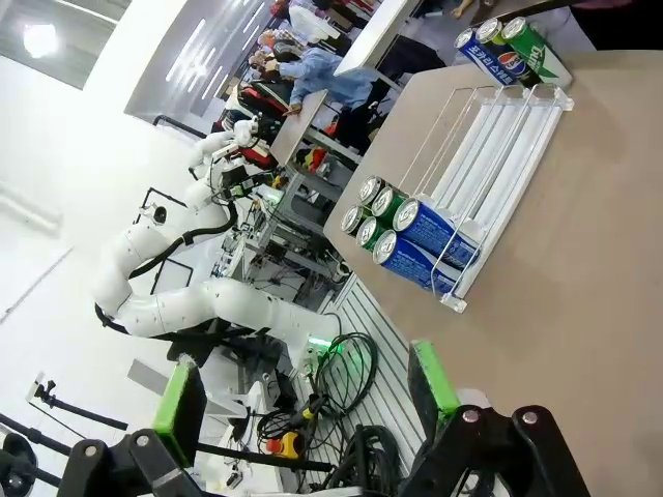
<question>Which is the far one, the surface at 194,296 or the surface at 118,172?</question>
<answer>the surface at 118,172</answer>
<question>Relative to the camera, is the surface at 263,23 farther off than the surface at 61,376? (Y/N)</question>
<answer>Y</answer>
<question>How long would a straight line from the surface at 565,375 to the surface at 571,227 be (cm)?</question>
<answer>about 18.7cm</answer>
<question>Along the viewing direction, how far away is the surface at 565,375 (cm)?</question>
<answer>about 34.3cm</answer>
